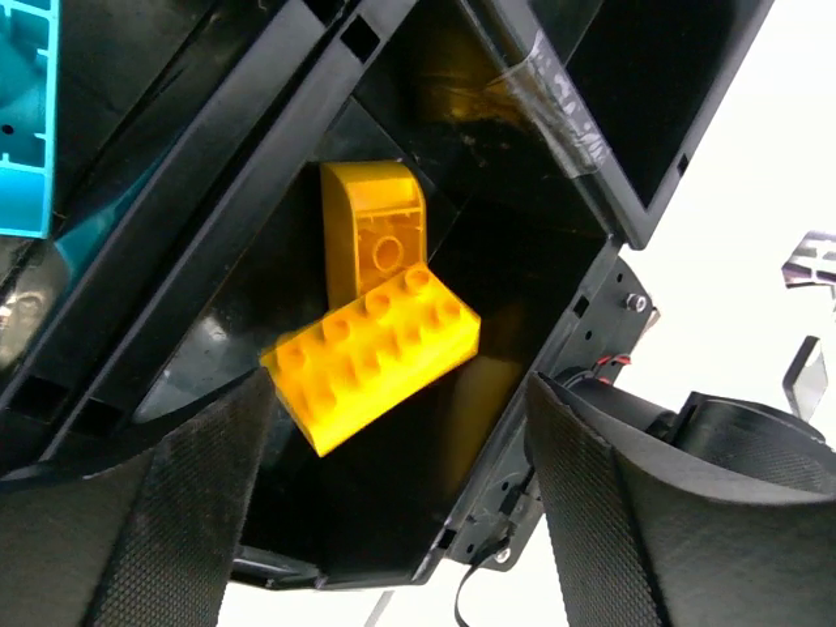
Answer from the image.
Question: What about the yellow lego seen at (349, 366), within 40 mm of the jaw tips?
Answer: yes

